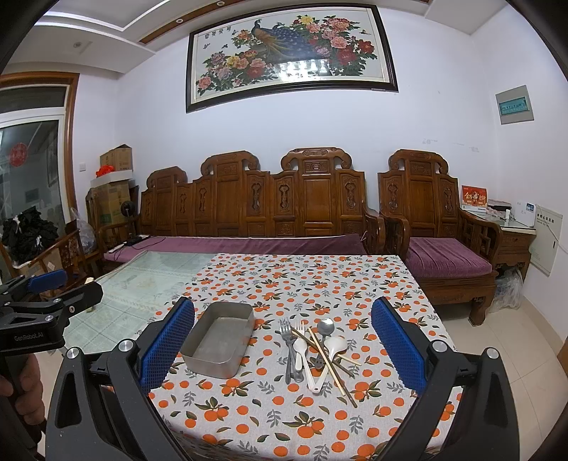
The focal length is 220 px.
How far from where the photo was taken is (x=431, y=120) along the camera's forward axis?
48.46 inches

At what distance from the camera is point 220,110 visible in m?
1.577

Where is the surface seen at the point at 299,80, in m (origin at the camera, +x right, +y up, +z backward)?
(0.130, 1.237, -1.373)

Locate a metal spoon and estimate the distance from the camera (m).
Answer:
(325, 326), 0.491 m

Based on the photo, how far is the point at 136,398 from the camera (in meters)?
0.041

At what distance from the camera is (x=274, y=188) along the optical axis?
5.302 feet

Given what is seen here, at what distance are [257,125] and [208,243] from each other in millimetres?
998

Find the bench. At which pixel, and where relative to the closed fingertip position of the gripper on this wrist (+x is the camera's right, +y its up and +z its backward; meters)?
(177,244), offset (-0.831, -0.003, -1.461)

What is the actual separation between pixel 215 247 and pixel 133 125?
1823mm

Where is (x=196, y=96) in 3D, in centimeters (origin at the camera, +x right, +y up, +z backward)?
(-78.1, 129.1, -156.1)

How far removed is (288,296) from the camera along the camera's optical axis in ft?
2.171

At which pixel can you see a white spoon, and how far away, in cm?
[333, 345], 42.4 cm

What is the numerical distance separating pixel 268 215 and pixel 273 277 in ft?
2.980

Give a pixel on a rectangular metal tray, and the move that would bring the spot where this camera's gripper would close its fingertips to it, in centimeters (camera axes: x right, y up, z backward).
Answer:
(213,363), offset (-13.2, -19.8, -22.1)

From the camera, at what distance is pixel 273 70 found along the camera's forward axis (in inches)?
54.20

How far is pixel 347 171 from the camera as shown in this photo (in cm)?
148.7

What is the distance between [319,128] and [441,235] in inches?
48.39

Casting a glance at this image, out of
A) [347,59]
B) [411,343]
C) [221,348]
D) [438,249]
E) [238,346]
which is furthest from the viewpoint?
[347,59]

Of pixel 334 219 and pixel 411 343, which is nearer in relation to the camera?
pixel 411 343

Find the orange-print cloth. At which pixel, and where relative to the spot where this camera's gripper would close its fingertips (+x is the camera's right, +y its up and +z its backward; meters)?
(301, 418), offset (0.031, -0.265, -0.146)

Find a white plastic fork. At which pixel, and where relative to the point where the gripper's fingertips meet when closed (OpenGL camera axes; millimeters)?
(299,363), offset (32, -215, -263)

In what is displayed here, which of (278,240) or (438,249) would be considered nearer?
(438,249)

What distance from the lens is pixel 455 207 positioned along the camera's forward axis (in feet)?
4.226
